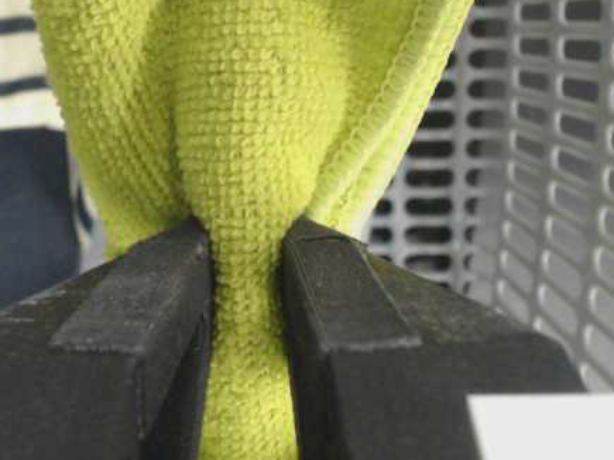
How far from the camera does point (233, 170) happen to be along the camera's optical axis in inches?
5.68

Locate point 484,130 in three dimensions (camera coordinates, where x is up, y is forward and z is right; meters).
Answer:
(0.043, 0.388, 0.076)

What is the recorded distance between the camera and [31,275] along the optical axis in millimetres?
350

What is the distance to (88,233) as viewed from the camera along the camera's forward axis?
1.161 feet

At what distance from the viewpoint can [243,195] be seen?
0.145 meters

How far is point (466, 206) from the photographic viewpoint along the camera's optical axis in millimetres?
410

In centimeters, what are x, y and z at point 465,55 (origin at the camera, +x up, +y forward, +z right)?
(7.6, 39.0, 6.9)

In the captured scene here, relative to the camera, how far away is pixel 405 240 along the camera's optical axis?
0.416m

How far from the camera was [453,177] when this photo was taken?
1.334 ft

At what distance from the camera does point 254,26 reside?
0.145 m

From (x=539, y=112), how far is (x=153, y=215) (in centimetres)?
23.1

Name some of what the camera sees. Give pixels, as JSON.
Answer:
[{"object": "yellow cloth", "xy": [254, 71]}]

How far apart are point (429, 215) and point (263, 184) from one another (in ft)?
0.904

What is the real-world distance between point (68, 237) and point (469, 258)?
180 mm
